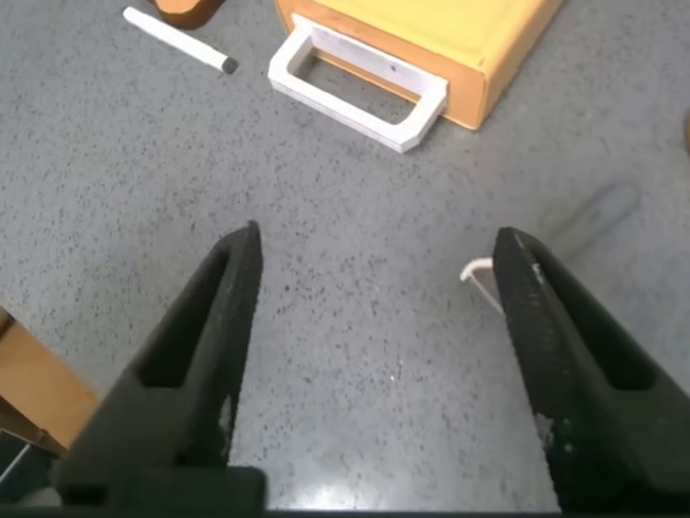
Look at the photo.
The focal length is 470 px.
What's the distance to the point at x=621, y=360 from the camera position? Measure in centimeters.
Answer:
around 9.1cm
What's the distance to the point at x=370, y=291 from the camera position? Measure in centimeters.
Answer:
around 36.8cm
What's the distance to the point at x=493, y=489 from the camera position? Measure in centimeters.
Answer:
around 31.4cm
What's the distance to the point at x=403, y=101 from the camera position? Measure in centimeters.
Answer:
around 41.1cm
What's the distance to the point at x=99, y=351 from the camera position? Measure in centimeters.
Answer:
around 39.0cm
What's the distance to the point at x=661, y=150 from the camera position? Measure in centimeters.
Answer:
around 36.3cm
